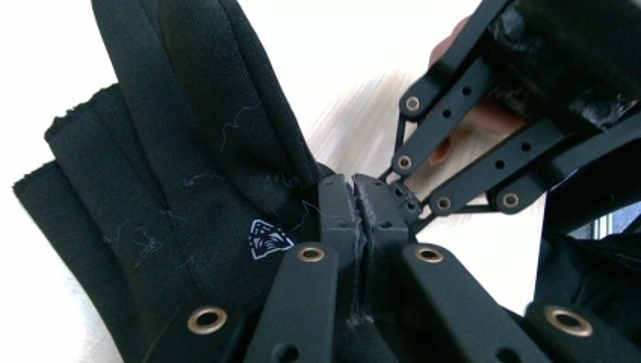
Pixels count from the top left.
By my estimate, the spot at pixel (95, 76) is 15.4 cm from the camera.
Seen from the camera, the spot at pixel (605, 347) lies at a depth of 4.9 cm.
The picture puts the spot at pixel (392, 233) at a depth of 8.2 cm.
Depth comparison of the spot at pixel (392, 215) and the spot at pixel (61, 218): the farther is the spot at pixel (61, 218).
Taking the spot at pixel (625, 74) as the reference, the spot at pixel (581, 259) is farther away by 25.2 cm.
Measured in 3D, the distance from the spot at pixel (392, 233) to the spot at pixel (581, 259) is 37.9 cm.
